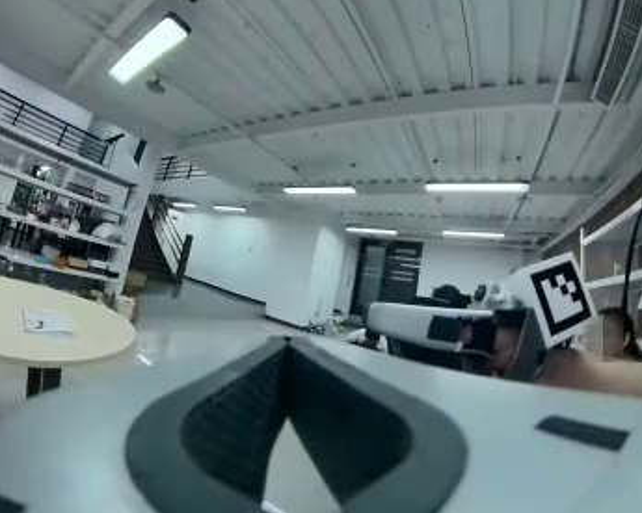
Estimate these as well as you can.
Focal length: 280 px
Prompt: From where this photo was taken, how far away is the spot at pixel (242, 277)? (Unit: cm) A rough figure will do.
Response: 591cm

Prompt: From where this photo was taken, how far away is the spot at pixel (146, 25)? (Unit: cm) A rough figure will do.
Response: 154cm

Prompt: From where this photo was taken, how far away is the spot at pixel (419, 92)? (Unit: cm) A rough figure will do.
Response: 211cm

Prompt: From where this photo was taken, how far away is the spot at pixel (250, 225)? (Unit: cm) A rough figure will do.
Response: 585cm

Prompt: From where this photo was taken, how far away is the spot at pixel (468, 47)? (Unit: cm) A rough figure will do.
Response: 152cm

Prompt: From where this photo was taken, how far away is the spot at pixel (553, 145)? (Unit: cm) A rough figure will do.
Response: 242cm

